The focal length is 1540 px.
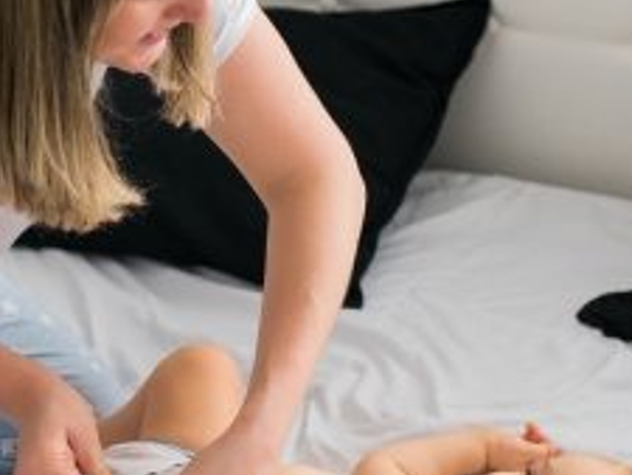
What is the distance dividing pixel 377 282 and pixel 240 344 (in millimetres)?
236

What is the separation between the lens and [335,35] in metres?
2.22

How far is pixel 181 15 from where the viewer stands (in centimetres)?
117

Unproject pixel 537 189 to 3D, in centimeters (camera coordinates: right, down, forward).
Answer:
(31, -7, 223)

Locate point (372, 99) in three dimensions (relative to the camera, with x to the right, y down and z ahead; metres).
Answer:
(0.08, -0.19, 2.17)

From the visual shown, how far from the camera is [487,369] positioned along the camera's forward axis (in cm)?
183

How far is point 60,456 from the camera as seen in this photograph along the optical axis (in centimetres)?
125

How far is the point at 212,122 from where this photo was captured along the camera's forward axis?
59.3 inches

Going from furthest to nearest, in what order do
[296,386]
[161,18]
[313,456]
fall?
[313,456] → [296,386] → [161,18]

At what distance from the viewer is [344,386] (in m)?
1.79

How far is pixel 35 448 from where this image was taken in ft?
4.11

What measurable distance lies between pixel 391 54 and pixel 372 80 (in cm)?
5

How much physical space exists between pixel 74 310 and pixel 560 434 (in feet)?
2.17

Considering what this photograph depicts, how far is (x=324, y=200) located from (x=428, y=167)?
36.8 inches

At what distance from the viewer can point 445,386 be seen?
179 cm

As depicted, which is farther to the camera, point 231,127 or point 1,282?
point 1,282

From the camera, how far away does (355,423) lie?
1724 millimetres

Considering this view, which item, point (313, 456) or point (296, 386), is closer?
point (296, 386)

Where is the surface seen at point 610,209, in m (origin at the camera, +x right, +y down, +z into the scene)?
(0.40, -0.04, 2.18)

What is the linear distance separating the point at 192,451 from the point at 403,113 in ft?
2.70

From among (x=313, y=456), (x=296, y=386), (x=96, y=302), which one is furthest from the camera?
(x=96, y=302)

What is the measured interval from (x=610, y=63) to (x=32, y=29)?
1.26m
